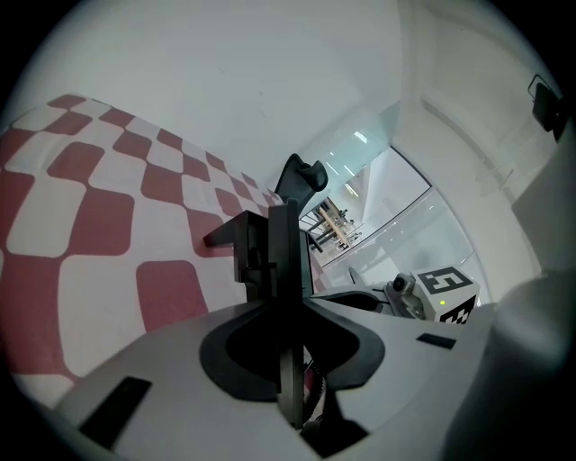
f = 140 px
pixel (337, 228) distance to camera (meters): 2.694
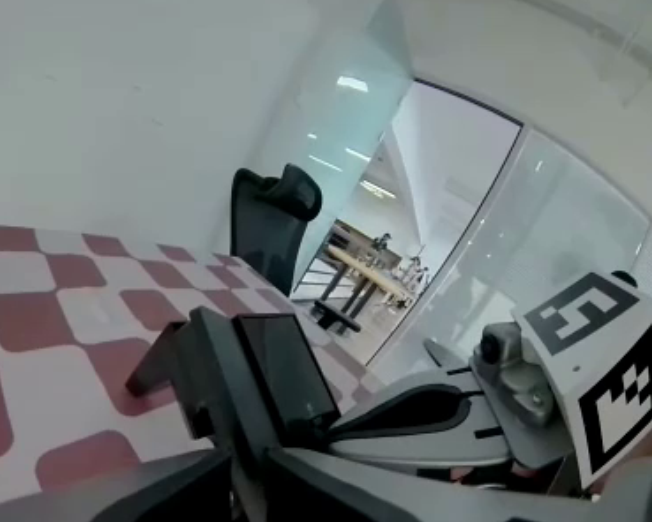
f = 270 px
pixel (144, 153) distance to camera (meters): 0.815
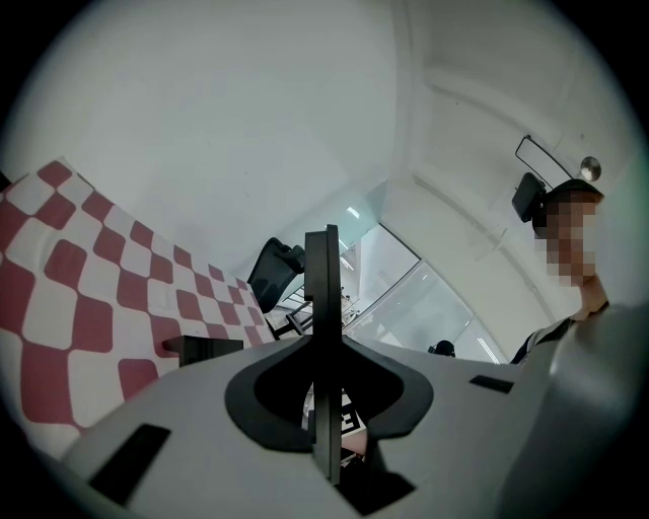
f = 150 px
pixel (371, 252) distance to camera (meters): 3.154
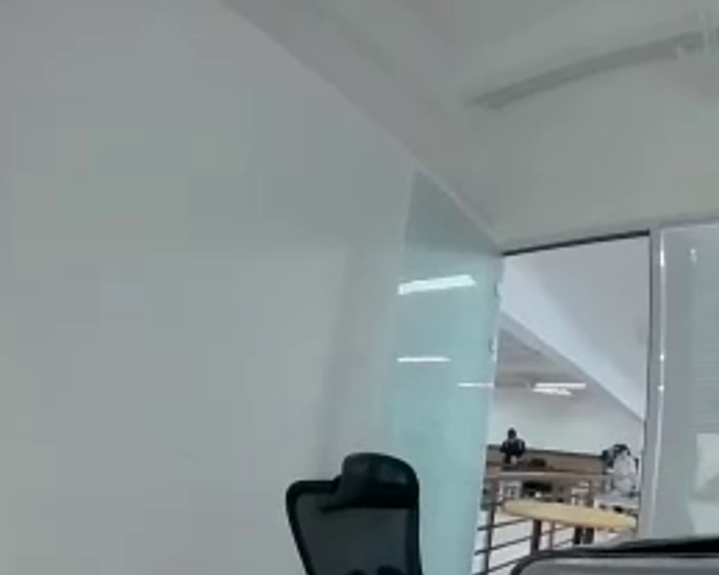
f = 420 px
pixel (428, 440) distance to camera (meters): 1.865
